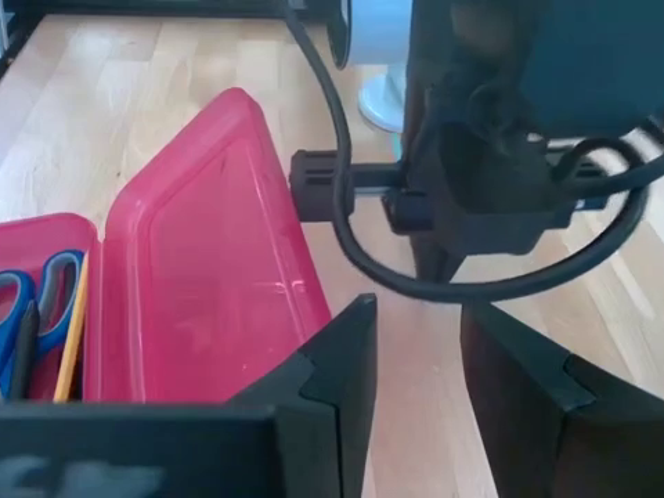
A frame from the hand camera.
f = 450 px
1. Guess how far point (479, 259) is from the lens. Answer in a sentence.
Relative to the camera, point (479, 259) sits at a depth of 13.8 inches.
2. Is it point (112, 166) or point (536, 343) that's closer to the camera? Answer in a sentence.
Between point (112, 166) and point (536, 343), the lens is nearest to point (536, 343).
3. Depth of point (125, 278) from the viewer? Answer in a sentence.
The distance between the lens and point (125, 278) is 11.7 inches.
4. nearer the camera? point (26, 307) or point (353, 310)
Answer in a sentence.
In this photo, of point (26, 307) and point (353, 310), the one closer to the camera is point (353, 310).
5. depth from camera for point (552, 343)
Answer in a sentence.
The estimated depth of point (552, 343) from the camera is 3.1 inches.
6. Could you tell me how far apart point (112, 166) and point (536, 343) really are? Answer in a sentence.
Point (536, 343) lies at a distance from point (112, 166) of about 16.1 inches.
